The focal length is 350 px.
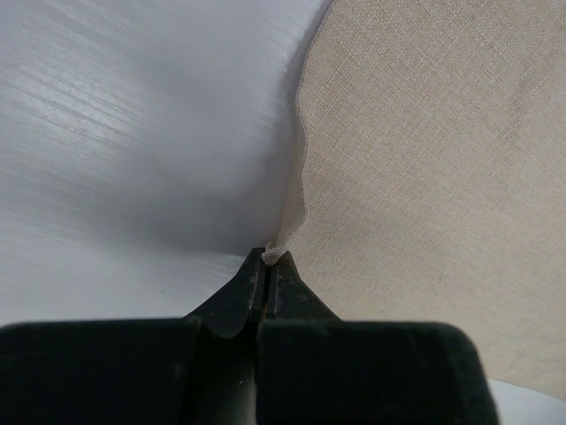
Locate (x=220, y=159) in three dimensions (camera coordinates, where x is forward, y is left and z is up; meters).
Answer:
(0.126, 0.024, 0.021)

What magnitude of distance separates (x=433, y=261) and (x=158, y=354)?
173 millimetres

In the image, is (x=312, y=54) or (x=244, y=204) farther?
(x=244, y=204)

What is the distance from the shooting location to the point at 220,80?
11.3 cm

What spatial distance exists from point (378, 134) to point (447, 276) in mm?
98

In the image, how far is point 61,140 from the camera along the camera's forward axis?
0.110 meters

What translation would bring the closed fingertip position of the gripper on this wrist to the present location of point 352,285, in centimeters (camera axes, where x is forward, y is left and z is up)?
(2.5, -4.0, -1.8)

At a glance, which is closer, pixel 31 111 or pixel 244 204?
pixel 31 111

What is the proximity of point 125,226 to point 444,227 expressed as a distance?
0.475 ft

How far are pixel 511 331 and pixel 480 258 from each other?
84 millimetres

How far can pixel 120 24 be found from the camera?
0.323ft

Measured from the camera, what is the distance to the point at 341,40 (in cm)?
11.7

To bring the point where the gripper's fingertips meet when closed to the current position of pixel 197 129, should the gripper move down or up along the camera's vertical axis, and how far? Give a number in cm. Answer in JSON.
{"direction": "up", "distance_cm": 4.6}

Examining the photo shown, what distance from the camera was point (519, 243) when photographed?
190 millimetres

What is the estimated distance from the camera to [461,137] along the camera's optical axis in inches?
5.81

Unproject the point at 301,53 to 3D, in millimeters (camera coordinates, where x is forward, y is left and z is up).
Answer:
(114, -5, 54)

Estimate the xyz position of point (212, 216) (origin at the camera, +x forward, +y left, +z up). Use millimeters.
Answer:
(138, 29, 0)

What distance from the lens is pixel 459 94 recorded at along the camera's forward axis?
137mm

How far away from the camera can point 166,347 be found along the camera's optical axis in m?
0.033

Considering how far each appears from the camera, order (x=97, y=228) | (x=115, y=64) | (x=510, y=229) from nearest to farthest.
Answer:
(x=115, y=64), (x=97, y=228), (x=510, y=229)

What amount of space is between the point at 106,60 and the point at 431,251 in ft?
0.526

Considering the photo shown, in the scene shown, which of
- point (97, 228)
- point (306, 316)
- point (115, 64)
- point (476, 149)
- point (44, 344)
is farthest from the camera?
point (476, 149)

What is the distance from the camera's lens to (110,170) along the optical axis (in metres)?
0.119

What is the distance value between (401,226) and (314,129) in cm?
6.6

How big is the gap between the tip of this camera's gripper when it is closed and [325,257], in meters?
0.027

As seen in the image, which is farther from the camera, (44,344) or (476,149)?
(476,149)

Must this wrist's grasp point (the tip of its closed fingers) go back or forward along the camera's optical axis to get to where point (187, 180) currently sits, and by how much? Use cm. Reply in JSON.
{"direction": "back", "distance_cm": 2.2}
